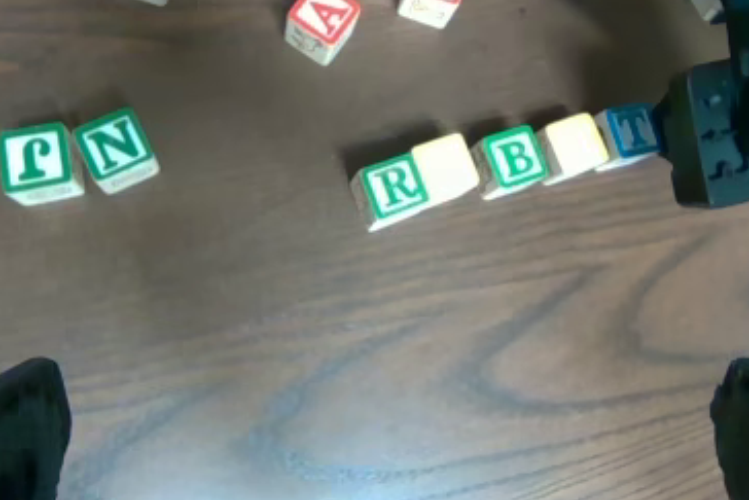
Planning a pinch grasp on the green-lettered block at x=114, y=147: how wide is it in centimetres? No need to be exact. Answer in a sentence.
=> Measured across, the green-lettered block at x=114, y=147 comes to 3 cm.
